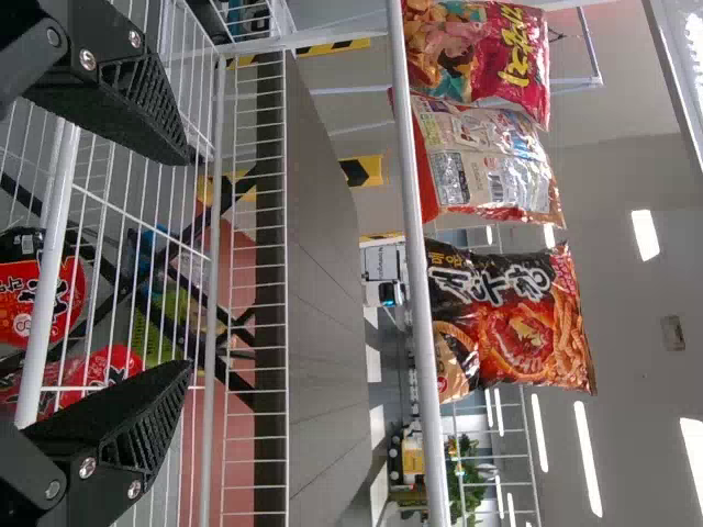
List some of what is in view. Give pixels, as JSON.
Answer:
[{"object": "black-and-orange snack bag", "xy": [511, 318]}]

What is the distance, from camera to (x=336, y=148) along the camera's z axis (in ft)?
5.819
